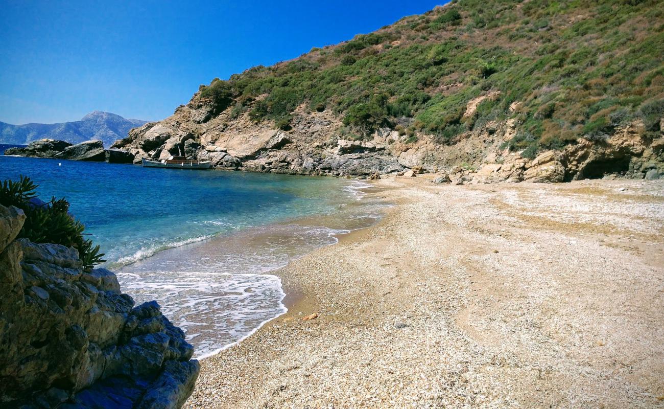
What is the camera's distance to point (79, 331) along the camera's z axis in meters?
2.74

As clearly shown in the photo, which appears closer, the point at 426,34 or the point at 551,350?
the point at 551,350

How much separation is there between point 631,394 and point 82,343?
6.23 metres

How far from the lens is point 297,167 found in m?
44.5

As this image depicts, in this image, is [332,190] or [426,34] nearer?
[332,190]

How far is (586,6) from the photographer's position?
136ft

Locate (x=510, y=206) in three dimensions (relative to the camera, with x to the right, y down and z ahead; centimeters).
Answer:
(873, 11, 1628)

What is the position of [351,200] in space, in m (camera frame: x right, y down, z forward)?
(1.39, -0.31, 23.58)

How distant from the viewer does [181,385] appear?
3.46 meters

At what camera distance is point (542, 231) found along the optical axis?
11938 millimetres

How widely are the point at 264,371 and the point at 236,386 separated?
47 centimetres

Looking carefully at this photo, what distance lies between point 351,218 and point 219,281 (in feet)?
31.0

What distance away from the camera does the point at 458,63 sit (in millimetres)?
46781

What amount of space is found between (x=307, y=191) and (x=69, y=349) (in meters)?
25.9

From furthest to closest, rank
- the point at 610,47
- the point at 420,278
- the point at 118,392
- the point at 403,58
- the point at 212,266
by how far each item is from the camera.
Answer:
1. the point at 403,58
2. the point at 610,47
3. the point at 212,266
4. the point at 420,278
5. the point at 118,392

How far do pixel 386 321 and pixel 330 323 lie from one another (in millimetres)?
1115

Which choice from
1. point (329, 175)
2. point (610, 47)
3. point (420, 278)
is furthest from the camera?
point (329, 175)

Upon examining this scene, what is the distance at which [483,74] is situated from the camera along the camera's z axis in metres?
40.2

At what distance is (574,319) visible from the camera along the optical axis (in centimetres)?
607

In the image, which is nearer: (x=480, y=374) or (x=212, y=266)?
(x=480, y=374)

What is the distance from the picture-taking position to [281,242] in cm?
1302

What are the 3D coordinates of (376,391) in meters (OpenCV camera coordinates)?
(0.59, 2.48, 4.42)

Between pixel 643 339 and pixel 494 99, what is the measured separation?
30.9m
